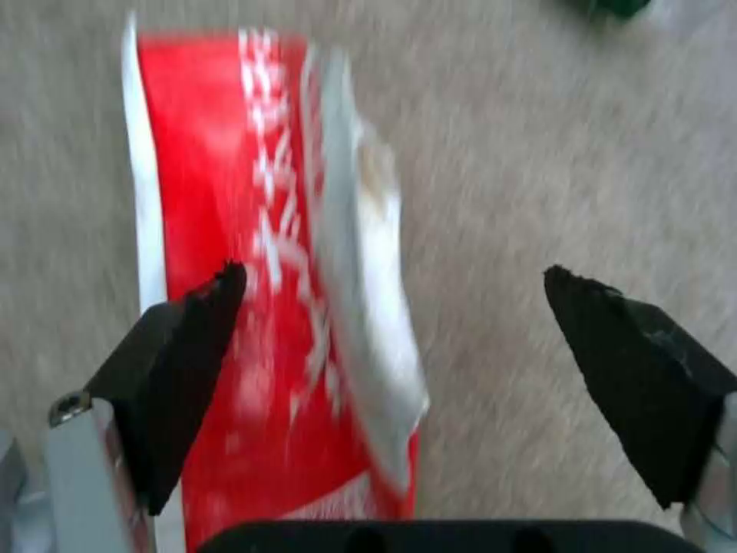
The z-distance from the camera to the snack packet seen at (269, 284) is 5.2 inches.
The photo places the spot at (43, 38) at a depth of 5.8 inches.
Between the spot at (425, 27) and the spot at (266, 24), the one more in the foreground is the spot at (266, 24).
